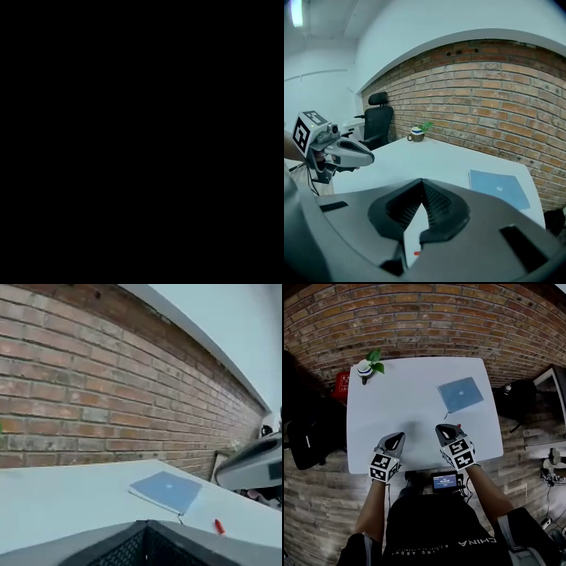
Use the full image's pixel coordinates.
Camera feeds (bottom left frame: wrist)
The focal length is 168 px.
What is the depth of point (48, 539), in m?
0.21
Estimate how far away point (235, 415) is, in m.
1.66
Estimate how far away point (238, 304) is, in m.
1.02
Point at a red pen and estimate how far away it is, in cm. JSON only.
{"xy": [219, 527], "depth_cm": 31.2}
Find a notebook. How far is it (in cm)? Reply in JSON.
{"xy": [165, 490], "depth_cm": 44.6}
